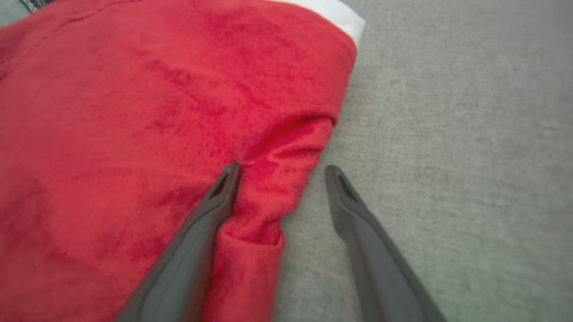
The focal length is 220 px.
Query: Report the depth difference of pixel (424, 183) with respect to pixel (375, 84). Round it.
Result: About -0.03 m
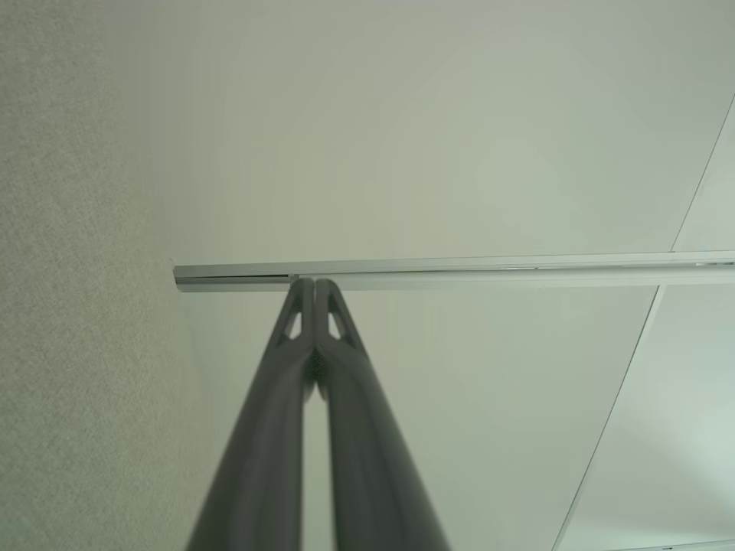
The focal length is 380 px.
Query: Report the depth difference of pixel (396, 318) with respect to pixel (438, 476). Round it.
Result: About -0.26 m
